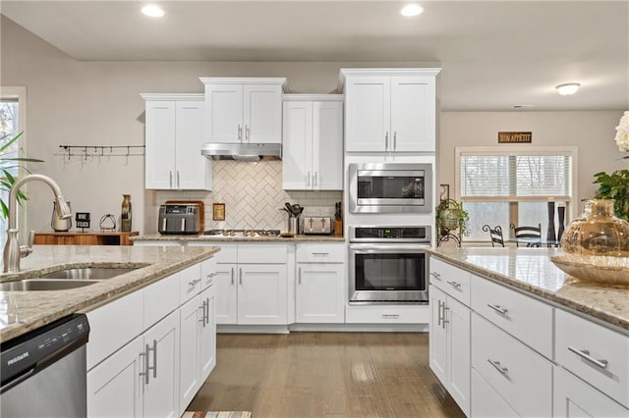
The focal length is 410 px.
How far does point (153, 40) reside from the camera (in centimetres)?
397

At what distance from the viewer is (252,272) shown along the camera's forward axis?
3.82 metres

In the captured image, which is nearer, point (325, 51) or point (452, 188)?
point (325, 51)

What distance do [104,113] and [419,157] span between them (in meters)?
3.35

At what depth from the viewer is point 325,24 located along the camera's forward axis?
11.8 feet

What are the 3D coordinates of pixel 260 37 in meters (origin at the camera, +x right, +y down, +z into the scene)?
(-0.50, -1.62, 3.89)

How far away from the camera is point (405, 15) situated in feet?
11.3

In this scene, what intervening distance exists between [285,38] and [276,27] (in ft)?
0.76

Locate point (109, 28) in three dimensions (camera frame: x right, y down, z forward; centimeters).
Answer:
(-185, -163, 373)

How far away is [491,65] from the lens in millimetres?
4812

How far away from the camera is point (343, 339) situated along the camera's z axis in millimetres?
3715

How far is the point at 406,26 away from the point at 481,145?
14.2 ft

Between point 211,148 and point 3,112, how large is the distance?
8.49ft

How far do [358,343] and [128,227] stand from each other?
102 inches

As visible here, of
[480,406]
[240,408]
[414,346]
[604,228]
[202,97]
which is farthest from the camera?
[202,97]

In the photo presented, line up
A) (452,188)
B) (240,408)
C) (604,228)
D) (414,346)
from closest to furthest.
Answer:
(604,228) → (240,408) → (414,346) → (452,188)

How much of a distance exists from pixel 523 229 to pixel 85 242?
19.1 feet

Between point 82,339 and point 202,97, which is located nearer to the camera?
point 82,339

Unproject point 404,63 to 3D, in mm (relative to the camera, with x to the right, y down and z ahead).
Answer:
(973, -1579, 4473)

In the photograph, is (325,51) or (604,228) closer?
(604,228)

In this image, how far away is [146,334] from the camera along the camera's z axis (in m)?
1.62

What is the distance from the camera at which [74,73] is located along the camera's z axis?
14.7 ft

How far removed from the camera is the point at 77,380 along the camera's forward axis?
1130 mm
